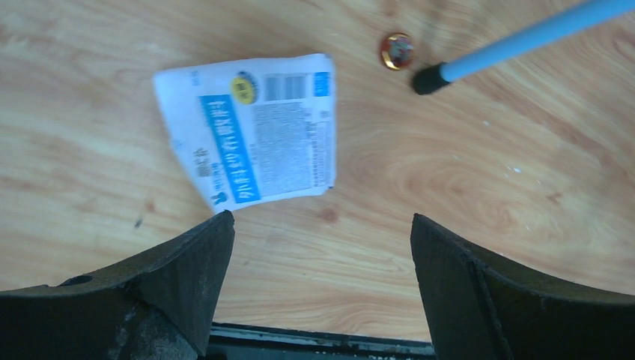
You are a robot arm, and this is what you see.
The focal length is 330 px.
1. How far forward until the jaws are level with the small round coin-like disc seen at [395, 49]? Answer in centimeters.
The small round coin-like disc seen at [395, 49]: 13.8 centimeters.
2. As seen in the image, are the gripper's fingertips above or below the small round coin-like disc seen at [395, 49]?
The gripper's fingertips appear below the small round coin-like disc seen at [395, 49] in the image.
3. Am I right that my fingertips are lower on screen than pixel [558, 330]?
No.
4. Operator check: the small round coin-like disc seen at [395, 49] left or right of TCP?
right
